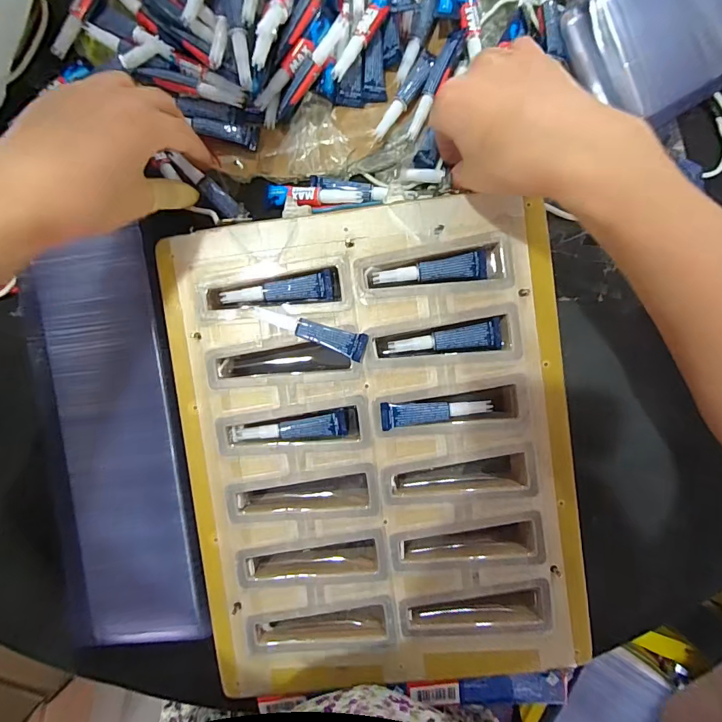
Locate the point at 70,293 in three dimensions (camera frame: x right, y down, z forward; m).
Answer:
(-0.221, -0.051, 0.303)

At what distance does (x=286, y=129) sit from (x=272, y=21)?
64 mm

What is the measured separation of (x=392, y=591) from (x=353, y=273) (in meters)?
0.23

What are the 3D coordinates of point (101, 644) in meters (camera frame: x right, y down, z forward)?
(-0.209, 0.228, 0.322)

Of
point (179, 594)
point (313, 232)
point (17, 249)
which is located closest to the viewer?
point (17, 249)

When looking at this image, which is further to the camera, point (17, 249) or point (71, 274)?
point (71, 274)

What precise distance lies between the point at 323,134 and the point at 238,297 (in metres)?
0.14

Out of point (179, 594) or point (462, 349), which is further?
point (179, 594)

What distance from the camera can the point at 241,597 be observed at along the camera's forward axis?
298mm

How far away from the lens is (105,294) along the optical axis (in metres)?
0.31

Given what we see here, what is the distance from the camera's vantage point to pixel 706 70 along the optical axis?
0.903 feet

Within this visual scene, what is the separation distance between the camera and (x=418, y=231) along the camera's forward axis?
278mm

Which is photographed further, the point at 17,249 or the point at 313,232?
the point at 313,232

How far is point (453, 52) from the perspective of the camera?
290 millimetres

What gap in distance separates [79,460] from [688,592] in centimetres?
49.8

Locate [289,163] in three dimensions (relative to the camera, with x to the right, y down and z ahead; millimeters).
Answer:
(-56, -155, 313)

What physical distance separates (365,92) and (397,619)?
0.40 m

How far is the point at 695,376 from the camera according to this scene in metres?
0.21

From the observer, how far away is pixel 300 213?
29.3cm

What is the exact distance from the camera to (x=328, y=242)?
28.0 cm

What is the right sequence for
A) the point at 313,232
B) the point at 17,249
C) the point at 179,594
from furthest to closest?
the point at 179,594
the point at 313,232
the point at 17,249

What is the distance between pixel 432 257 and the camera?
28.1cm

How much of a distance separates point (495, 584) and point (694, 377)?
19.0 centimetres
